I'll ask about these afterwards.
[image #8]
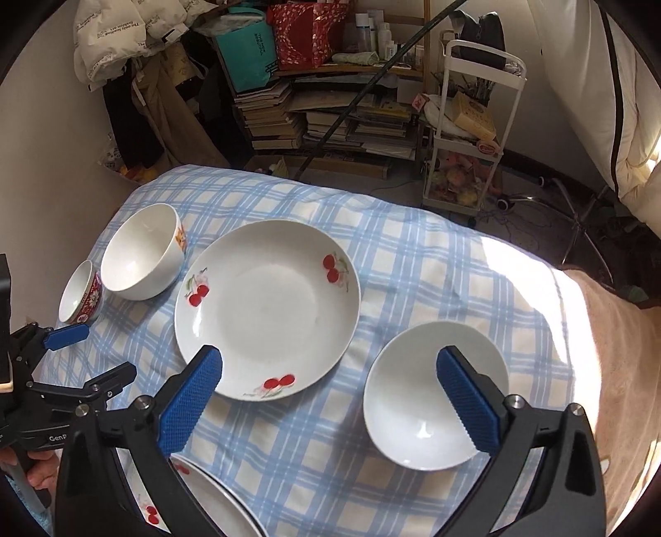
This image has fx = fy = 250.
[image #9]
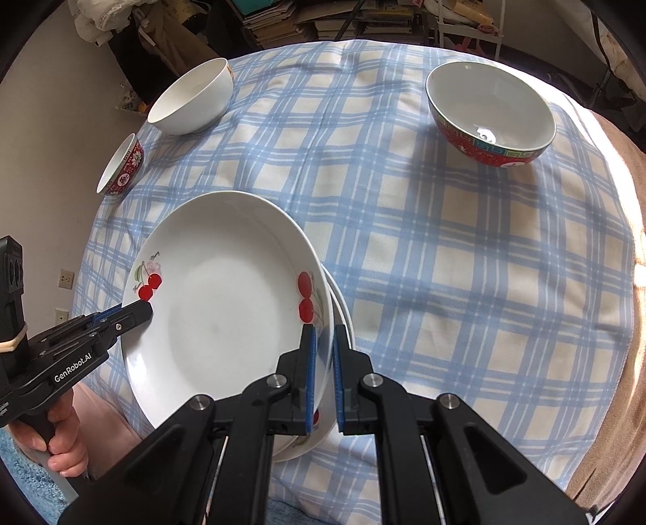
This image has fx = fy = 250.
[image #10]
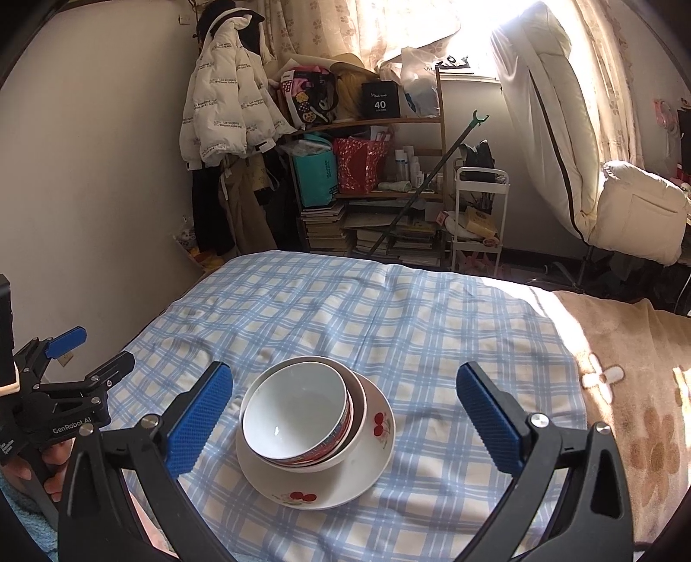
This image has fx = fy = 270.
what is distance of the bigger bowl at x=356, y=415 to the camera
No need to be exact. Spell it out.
Nine inches.
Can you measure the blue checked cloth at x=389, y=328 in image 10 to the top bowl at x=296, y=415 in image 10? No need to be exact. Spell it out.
Nine inches.
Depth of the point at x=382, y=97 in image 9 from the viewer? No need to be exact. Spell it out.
Eight inches.
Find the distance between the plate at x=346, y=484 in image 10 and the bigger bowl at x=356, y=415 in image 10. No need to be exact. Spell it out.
Three inches.
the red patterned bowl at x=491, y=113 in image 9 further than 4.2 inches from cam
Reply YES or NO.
YES.
